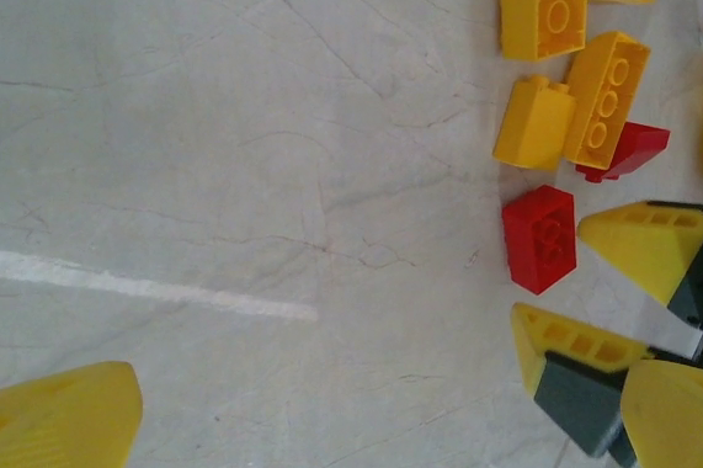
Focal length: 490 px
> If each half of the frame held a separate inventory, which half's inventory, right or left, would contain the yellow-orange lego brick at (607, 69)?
right
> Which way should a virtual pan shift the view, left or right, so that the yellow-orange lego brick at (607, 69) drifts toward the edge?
left
